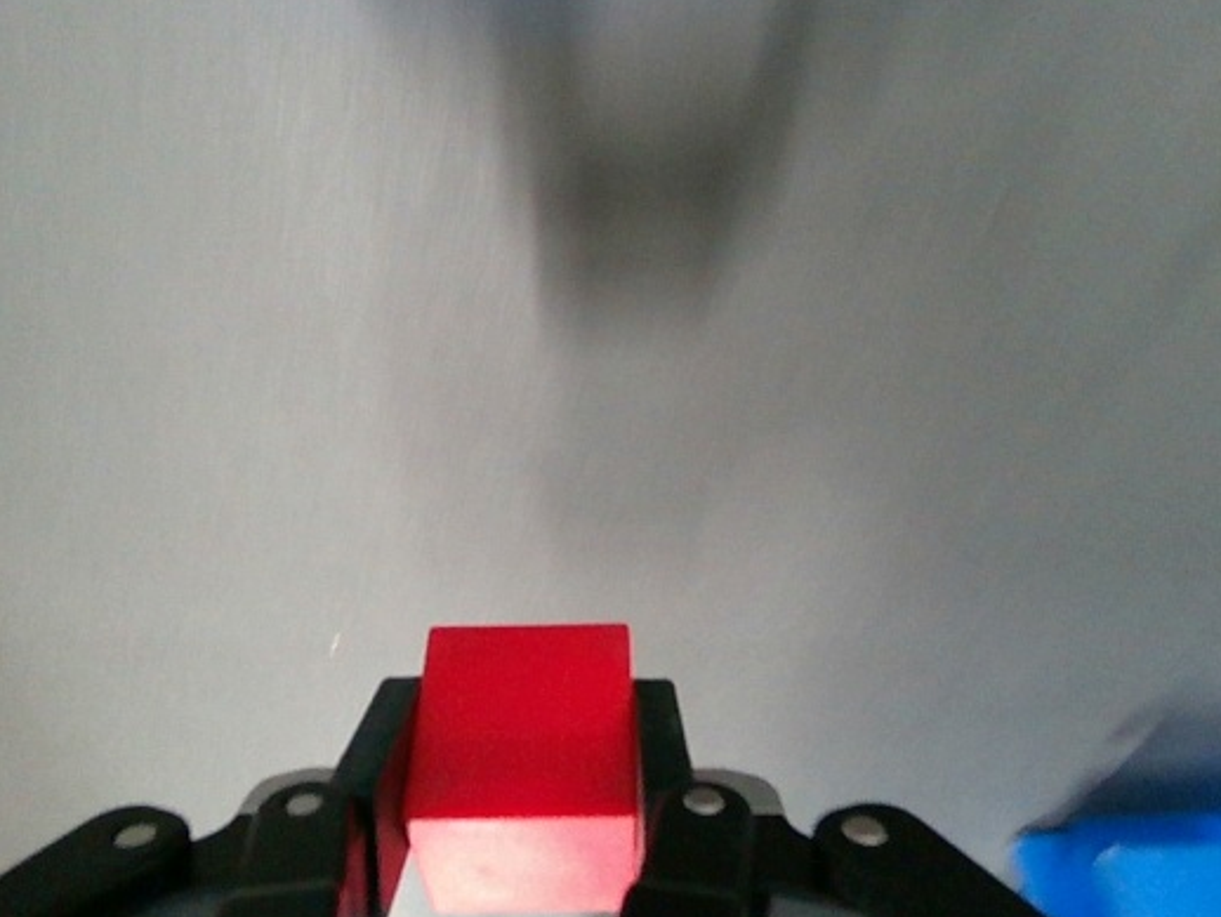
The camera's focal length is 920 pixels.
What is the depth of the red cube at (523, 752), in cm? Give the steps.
Physical size ≈ 4.5 cm
Endpoints: (523, 628), (523, 911)
Size in the image = 911 − 628 = 283 px
Distance from the camera = focal length × physical size / size in the image = 920 × 4.5 / 283 = 14.6 cm
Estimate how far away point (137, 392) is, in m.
0.218
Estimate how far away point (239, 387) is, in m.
0.218
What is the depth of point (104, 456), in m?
0.231
